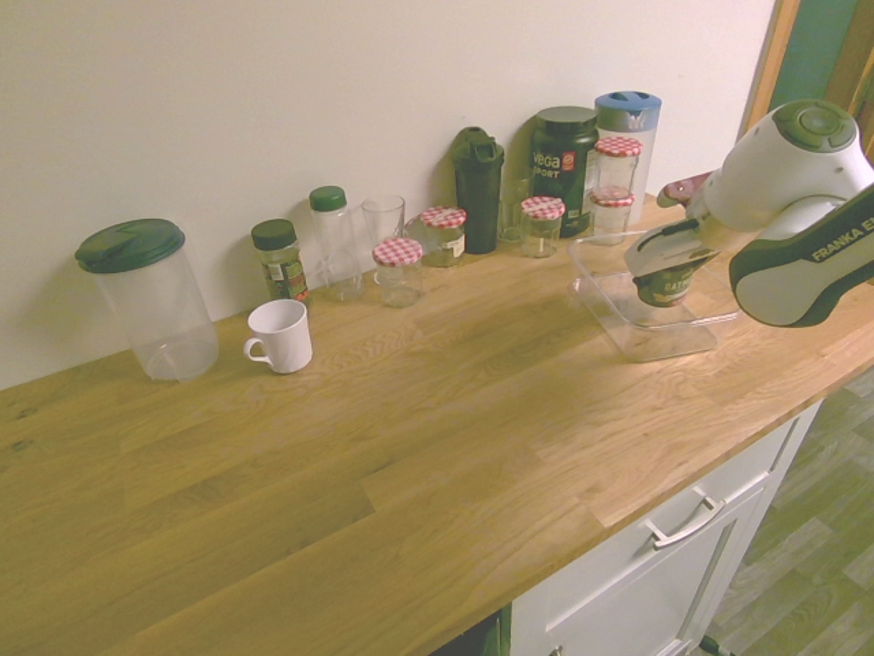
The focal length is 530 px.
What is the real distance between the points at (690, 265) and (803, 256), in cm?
33.7
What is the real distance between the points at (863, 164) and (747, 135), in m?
0.102
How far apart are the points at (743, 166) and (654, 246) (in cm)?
13.6
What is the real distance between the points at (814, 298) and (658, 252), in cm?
19.5
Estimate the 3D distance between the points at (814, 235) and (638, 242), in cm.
23.2
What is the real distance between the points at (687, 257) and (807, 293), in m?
0.228
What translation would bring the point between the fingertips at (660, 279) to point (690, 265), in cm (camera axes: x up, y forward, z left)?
1.8, -2.7, -3.4
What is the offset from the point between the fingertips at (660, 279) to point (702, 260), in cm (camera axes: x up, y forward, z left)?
2.2, -5.8, -3.6
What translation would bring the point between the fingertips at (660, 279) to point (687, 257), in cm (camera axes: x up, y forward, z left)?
1.7, -12.2, 1.5
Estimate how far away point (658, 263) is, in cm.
68.4
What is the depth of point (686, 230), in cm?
64.0
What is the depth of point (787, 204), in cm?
54.8
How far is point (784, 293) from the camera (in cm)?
49.2
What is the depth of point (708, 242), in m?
0.638
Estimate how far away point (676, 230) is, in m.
0.637
